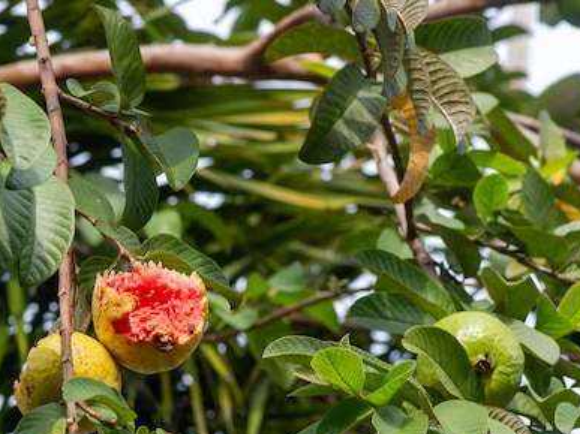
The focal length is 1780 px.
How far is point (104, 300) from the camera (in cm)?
112.1
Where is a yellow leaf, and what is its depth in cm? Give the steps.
Location: (415, 150)
Endpoints: (406, 92), (412, 196)
Span in pixels = sqrt((412 - 406)**2 + (196 - 92)**2) = 104 px
True span ~ 8.0 cm
Depth = focal length * true span / span in pixels = 1780 * 8.0 / 104 = 136.9 cm
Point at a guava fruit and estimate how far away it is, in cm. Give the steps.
Location: (149, 316)
Endpoints: (92, 304), (204, 326)
Span in pixels = sqrt((204 - 92)**2 + (326 - 304)**2) = 114 px
True span ~ 7.2 cm
Depth = focal length * true span / span in pixels = 1780 * 7.2 / 114 = 112.4 cm
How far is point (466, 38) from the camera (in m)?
1.42
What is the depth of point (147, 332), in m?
1.11
